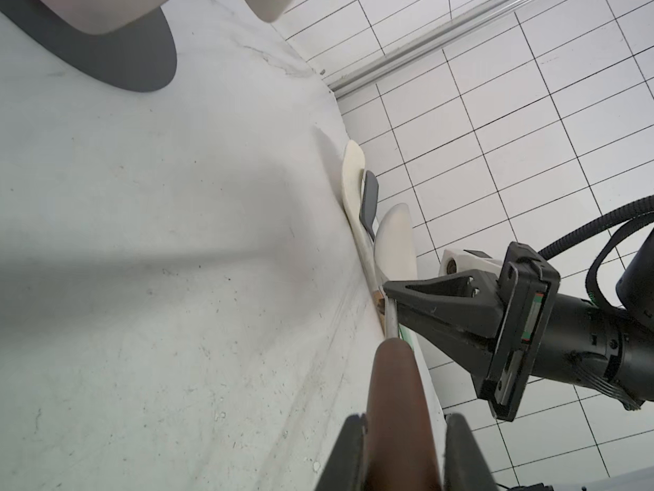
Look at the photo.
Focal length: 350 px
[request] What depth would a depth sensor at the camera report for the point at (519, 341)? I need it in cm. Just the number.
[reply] 19.9
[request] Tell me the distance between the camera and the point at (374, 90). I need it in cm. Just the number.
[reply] 79.7
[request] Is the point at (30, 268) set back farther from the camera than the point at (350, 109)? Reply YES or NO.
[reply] NO
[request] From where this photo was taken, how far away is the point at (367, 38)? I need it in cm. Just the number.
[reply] 69.4
